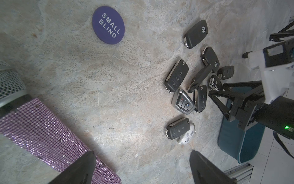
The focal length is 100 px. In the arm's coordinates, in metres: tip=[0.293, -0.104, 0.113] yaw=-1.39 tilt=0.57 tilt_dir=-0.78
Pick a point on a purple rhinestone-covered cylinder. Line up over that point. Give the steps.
Purple rhinestone-covered cylinder: at (40, 127)
Going straight down, the gripper lands at: (117, 118)
Error right in the image ≈ -0.088 m
Error up in the image ≈ 0.018 m, ignoring height (the point only appears below the landing spot because of the viewpoint)
Image right, in the arm's axes = (cos(yaw), sin(yaw)) = (cos(-1.39), sin(-1.39)) = (0.180, -0.984)
Image up, in the arm's axes = (-sin(yaw), cos(yaw)) = (0.984, 0.180)
Move = error right · image right + error up · image up = -0.088 · (0.180, -0.984) + 0.018 · (0.984, 0.180) = (0.002, 0.090) m
Target = tip + move = (0.293, -0.104) + (0.002, 0.090) = (0.295, -0.014) m
Length of the move = √(0.002² + 0.090²) = 0.090 m
Lined up before the move (within 0.02 m)? 0.090 ≥ 0.02, so no
